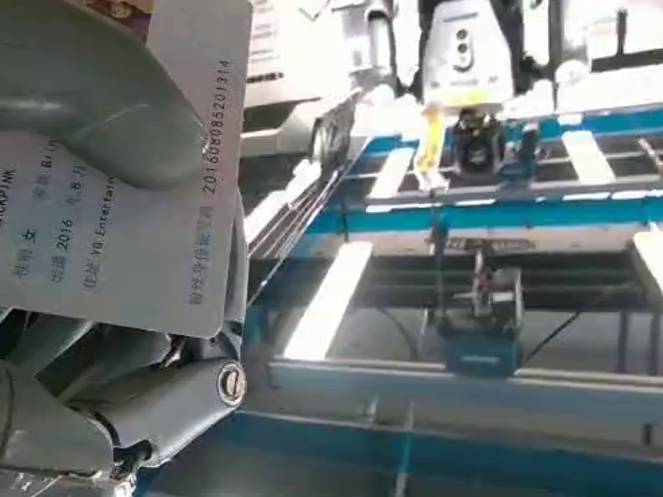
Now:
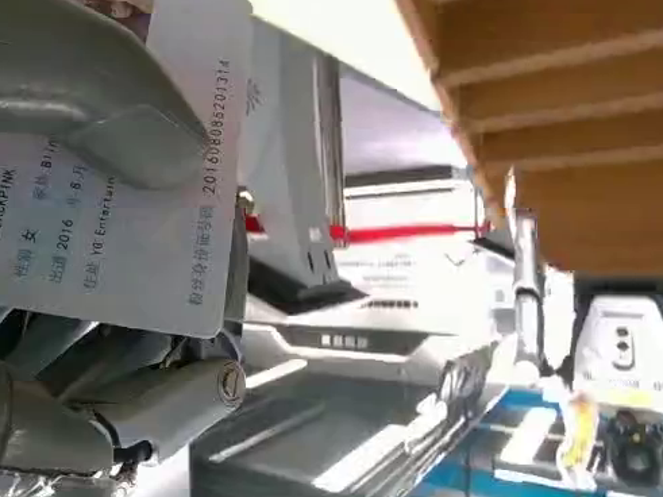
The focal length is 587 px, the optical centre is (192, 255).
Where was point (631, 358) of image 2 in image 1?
[470, 58]
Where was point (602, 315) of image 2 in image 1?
[444, 22]
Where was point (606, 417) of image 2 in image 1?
[452, 120]
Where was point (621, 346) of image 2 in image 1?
[461, 48]
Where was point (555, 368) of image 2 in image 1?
[407, 85]
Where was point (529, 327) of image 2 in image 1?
[383, 51]
